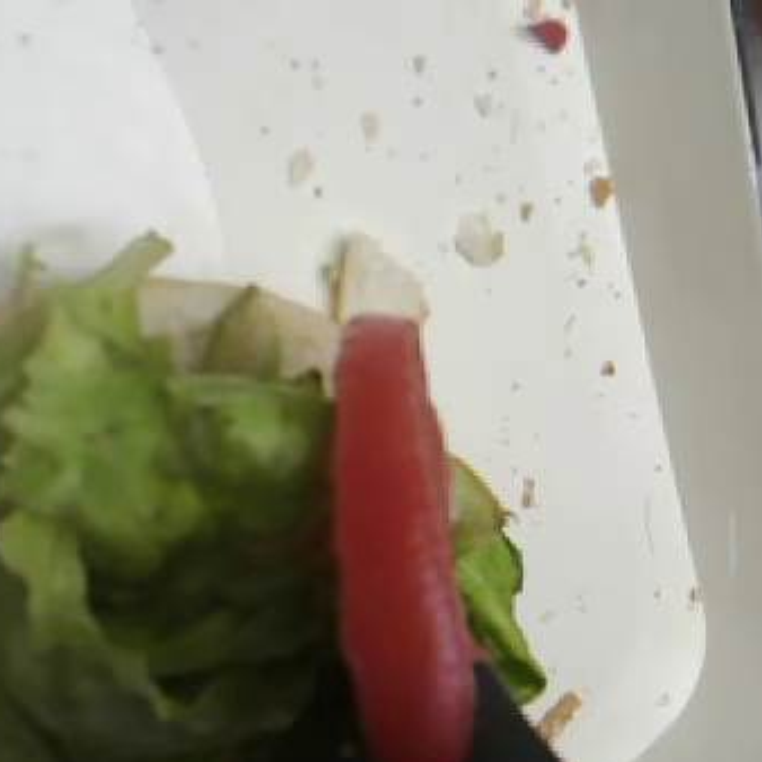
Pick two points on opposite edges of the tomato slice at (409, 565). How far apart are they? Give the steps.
True span ≈ 1.0 cm
Edges: (341, 575), (451, 559)
Apparent span = √((451 - 341)² + (575 - 559)²) = 111 px
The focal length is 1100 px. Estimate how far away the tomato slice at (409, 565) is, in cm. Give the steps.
Depth = focal length · true span / apparent span = 1100 · 1.0 / 111 = 9.9 cm
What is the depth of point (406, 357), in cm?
11.8
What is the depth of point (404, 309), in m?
0.171
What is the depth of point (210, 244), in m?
0.152
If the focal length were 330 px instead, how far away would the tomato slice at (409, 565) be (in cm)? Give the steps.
Depth = focal length · true span / apparent span = 330 · 1.0 / 111 = 3.0 cm
